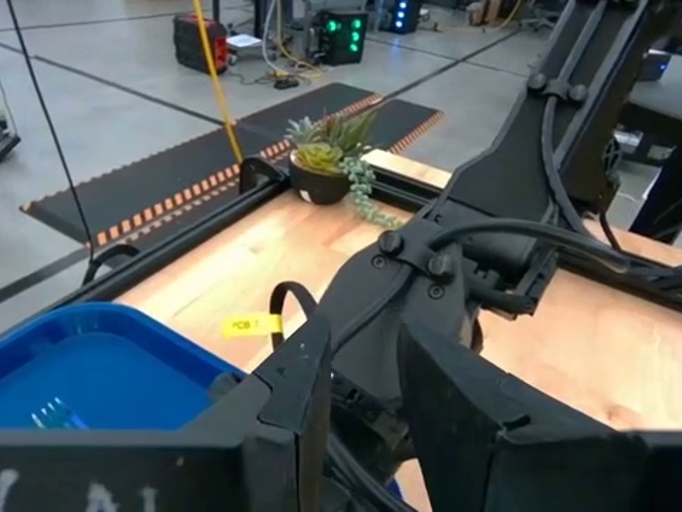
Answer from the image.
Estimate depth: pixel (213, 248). ~55.1cm
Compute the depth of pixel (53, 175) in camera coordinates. ~227.5cm
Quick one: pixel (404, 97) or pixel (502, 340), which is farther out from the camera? Pixel (404, 97)
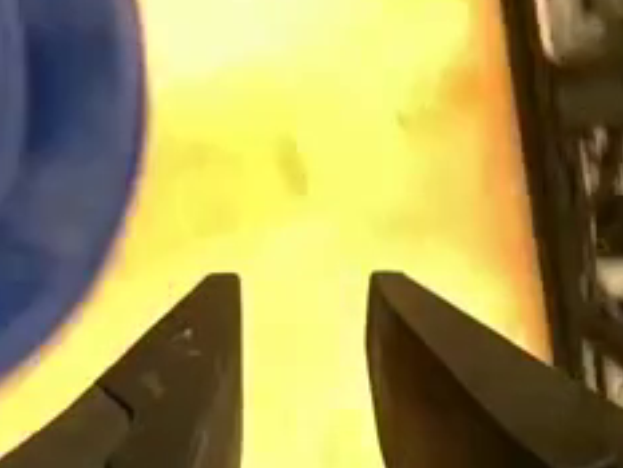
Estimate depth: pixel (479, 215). ~47.6cm
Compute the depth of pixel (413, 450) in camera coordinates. ~8.9cm
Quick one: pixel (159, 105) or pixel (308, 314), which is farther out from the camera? Pixel (308, 314)
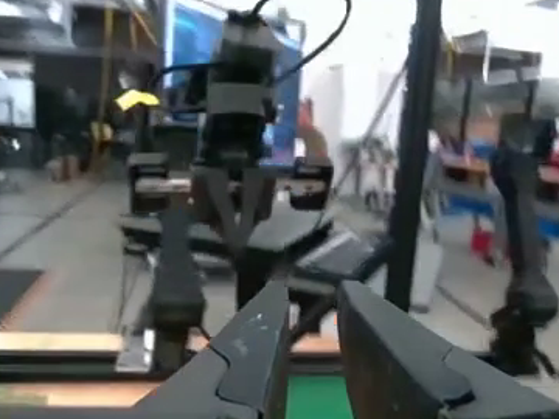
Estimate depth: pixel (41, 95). ~563.7cm
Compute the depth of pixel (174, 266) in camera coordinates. ~75.7cm
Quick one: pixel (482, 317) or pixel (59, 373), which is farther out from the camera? Pixel (482, 317)
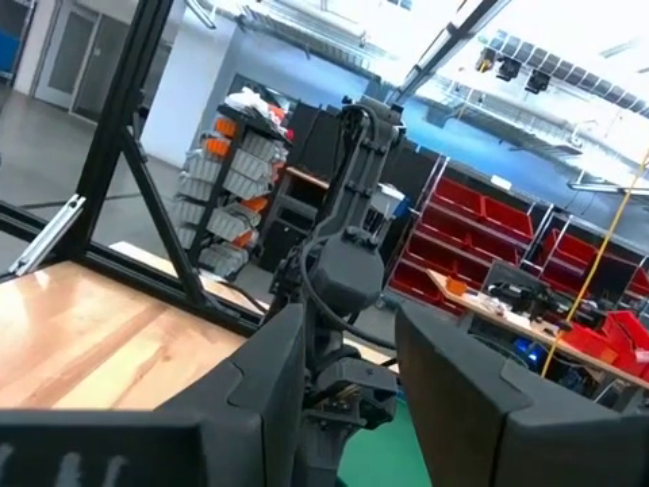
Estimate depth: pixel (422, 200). ~387.1cm
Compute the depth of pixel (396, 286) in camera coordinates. ~394.0cm
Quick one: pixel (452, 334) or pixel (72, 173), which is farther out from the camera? Pixel (72, 173)
